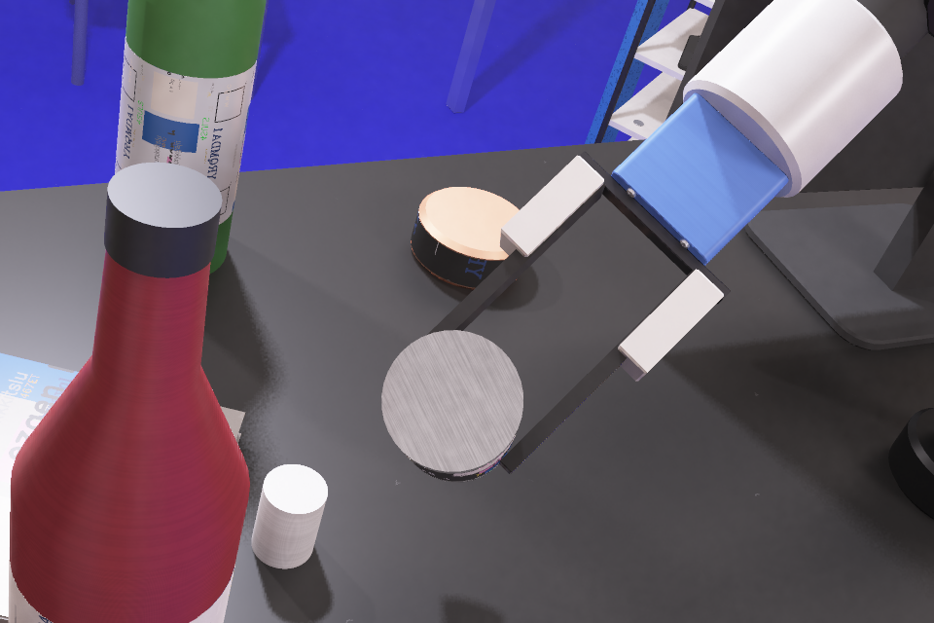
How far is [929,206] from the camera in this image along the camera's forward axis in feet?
2.973

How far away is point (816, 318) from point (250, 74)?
18.97 inches

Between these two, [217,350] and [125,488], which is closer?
[125,488]

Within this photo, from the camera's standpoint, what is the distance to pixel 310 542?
1.948 feet

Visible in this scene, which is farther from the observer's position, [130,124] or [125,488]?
[130,124]

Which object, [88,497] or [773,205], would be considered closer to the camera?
[88,497]

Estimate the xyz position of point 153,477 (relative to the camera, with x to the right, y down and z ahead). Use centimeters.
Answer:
(-9.4, 5.0, 34.6)

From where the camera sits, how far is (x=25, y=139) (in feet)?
7.800

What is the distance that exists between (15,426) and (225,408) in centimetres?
11.0

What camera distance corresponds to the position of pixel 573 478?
27.59 inches

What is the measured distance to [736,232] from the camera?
528 mm

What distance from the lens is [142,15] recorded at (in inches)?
25.14

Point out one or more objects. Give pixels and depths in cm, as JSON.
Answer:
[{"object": "cylinder", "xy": [289, 516], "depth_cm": 57.0}, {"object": "bottle", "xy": [135, 434], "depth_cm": 34.1}]

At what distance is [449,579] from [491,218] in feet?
0.987

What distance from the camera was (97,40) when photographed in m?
2.749

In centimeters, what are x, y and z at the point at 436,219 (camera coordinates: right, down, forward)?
(-2.2, -6.5, 81.2)

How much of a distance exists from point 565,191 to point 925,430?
37.9 cm

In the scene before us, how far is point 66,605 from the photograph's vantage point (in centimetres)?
36.6
